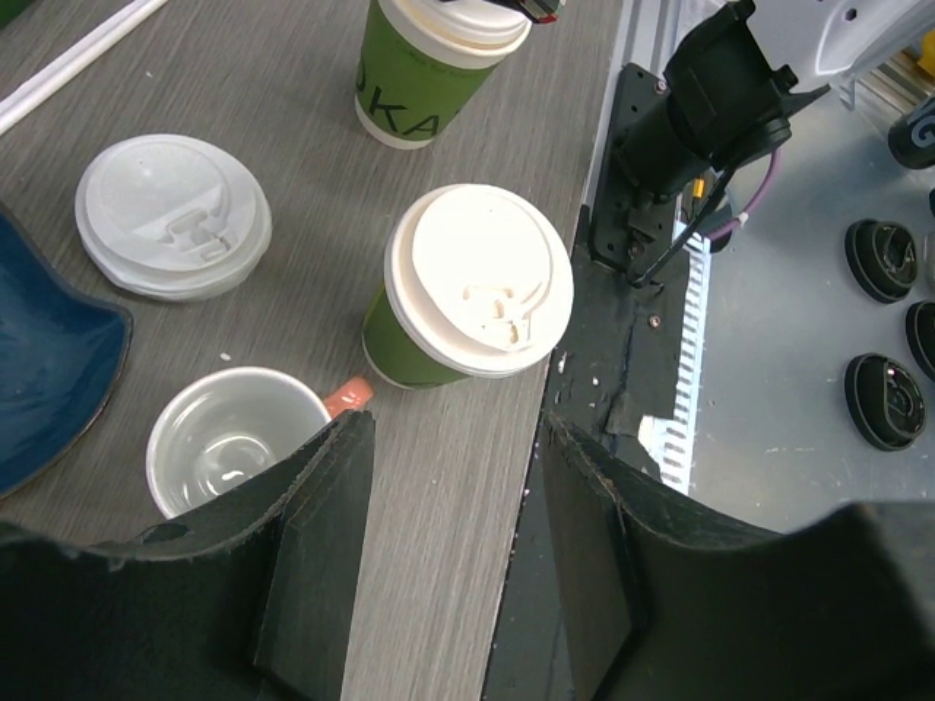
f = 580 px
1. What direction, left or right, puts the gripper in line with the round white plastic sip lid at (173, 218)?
left
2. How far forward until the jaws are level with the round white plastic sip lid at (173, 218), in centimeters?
15.4
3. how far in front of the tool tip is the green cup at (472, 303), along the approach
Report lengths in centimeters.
8.7
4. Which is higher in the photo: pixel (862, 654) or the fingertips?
the fingertips
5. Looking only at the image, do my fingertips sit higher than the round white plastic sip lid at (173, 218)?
no
